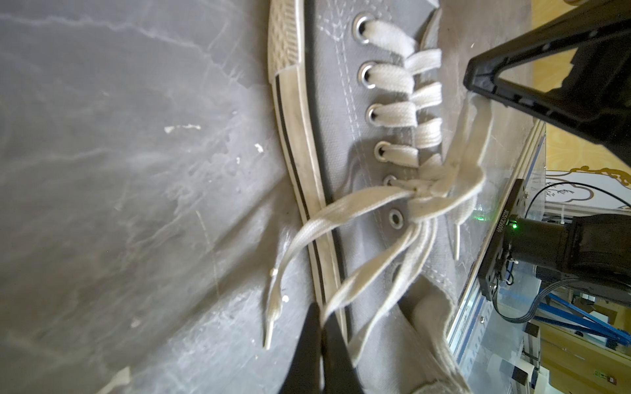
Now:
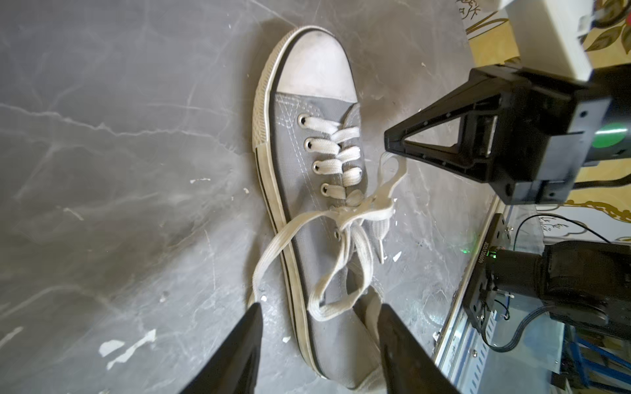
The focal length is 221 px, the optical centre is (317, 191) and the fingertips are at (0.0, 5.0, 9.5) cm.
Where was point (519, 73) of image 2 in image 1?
out of view
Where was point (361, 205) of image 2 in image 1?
[444, 179]
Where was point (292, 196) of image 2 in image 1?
[335, 161]
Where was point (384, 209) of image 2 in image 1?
[476, 185]
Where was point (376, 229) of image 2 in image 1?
[457, 211]
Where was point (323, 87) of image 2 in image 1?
out of view
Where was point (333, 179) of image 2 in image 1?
[399, 135]
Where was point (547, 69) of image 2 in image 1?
out of view
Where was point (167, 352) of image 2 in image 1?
[152, 391]
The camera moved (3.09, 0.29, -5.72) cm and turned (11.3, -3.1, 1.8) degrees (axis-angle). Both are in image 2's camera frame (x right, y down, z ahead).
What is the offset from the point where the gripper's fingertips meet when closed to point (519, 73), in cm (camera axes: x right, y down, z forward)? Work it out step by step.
Match in image 1: out of view, so can't triangulate
Depth ≈ 15.2 cm
Right of the camera ≈ 14.0 cm
Down from the camera ≈ -7.6 cm
Offset = (right, down, depth) − fingertips = (14.0, -7.6, 15.2) − (0.0, 5.0, 9.5) = (14.0, -12.6, 5.7) cm
Between the fingers? no
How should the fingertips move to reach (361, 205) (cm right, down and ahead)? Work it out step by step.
Match in image 1: (444, 179)
Lens distortion: small
Corrected for the turn = (444, 179) rotated by (-11.3, 3.1, -1.8) degrees = (462, 219)
Shift in x = 462 − 361 = 101 px
Pixels from centre = 462 − 317 = 145 px
Depth = (focal length × move right − pixels from centre × move ahead) / shift = (221 × 3.09 − 145 × (-5.72)) / 101 = (682.89 − (-829.4)) / 101 = 1512.29 / 101 = 15.0 cm
Right of the camera = (x − centre x) × depth / focal length = (361 − 317) × 15.0 / 221 = 3.0 cm
Down from the camera = (y − centre y) × depth / focal length = (205 − 191) × 15.0 / 221 = 1.0 cm
Offset = (right, down, depth) − fingertips = (3.0, 1.0, 15.0) − (0.0, 5.0, 9.5) = (3.0, -4.0, 5.5) cm
Between the fingers? no
